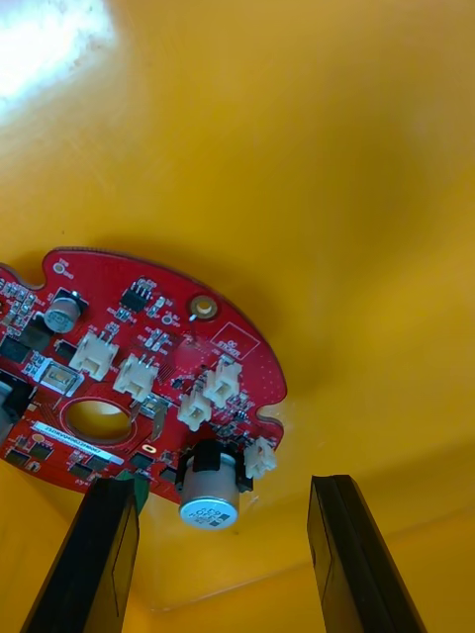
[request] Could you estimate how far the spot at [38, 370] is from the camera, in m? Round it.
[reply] Approx. 0.10 meters.
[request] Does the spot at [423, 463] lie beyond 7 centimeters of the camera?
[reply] Yes.
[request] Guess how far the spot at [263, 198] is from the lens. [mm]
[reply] Approx. 92 millimeters.
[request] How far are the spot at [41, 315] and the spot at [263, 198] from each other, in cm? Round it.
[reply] Approx. 6 centimeters.
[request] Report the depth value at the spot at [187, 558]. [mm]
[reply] Approx. 153 millimeters.
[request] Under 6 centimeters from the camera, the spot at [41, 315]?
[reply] No.
